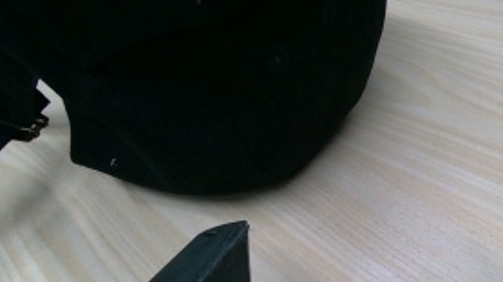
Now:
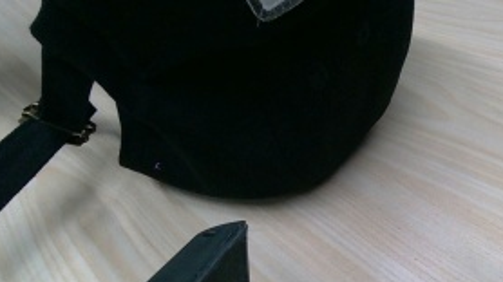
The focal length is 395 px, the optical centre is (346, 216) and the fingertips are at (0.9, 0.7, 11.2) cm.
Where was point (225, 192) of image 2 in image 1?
[188, 189]
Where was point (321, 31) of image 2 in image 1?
[281, 10]
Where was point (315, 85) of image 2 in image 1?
[279, 71]
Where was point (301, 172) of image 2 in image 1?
[268, 165]
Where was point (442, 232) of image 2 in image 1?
[422, 226]
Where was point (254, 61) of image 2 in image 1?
[207, 46]
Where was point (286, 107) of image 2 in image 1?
[248, 96]
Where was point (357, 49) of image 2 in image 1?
[324, 30]
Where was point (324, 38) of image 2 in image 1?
[285, 19]
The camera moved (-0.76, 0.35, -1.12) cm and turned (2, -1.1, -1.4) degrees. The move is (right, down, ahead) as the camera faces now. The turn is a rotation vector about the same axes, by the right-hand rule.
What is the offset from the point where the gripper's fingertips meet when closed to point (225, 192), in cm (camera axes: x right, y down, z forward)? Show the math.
Same point in image 1: (188, 189)
Lens distortion: small
Corrected for the turn = (188, 189) rotated by (-2, 1.1, 1.4) degrees = (198, 199)
Disparity in x = 198 - 225 = -27 px
Pixels from centre = 198 - 346 = -148 px
Depth = (focal length × move right - pixels from centre × move ahead) / disparity = (395 × (-0.76) - (-148) × (-1.12)) / (-27) = (-300.2 - 165.76) / (-27) = -465.96 / (-27) = 17.3 cm
Right of the camera = (x - centre x) × depth / focal length = (225 - 346) × 17.3 / 395 = -5.3 cm
Down from the camera = (y - centre y) × depth / focal length = (192 - 216) × 17.3 / 395 = -1.1 cm
From the fingertips = (right, down, depth) - fingertips = (-5.3, -1.1, 17.3) - (0.9, 0.7, 11.2) = (-6.2, -1.8, 6.1) cm
Between the fingers? no
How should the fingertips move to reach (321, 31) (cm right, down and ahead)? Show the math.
Same point in image 1: (281, 10)
Lens distortion: small
Corrected for the turn = (281, 10) rotated by (-2, 1.1, 1.4) degrees = (295, 26)
Disparity in x = 295 - 321 = -26 px
Pixels from centre = 295 - 346 = -51 px
Depth = (focal length × move right - pixels from centre × move ahead) / disparity = (395 × (-0.76) - (-51) × (-1.12)) / (-26) = (-300.2 - 57.12) / (-26) = -357.32 / (-26) = 13.7 cm
Right of the camera = (x - centre x) × depth / focal length = (321 - 346) × 13.7 / 395 = -0.9 cm
Down from the camera = (y - centre y) × depth / focal length = (31 - 216) × 13.7 / 395 = -6.4 cm
From the fingertips = (right, down, depth) - fingertips = (-0.9, -6.4, 13.7) - (0.9, 0.7, 11.2) = (-1.8, -7.1, 2.5) cm
Between the fingers? no
